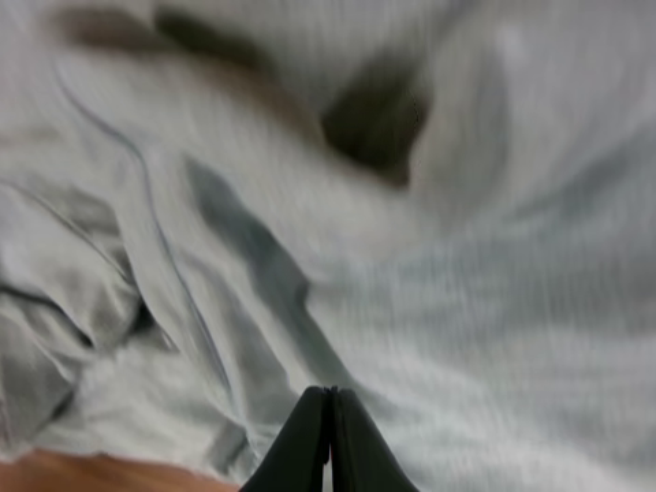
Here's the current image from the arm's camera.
Q: What's the 3D distance the spot at (361, 254) to the spot at (623, 84)? Give it in inches.
A: roughly 3.0 in
Q: Is the spot at (574, 215) more remote from the camera than the spot at (362, 264)?
A: no
Q: Looking at this photo, is the spot at (194, 429) or the spot at (498, 364) farther from where the picture was taken?
A: the spot at (194, 429)
Q: Of the spot at (623, 84) and the spot at (361, 254), which has the smaller depth?
A: the spot at (623, 84)
Q: How far is the spot at (377, 93) from where the picture was taken? Give it in inches.
A: roughly 4.5 in
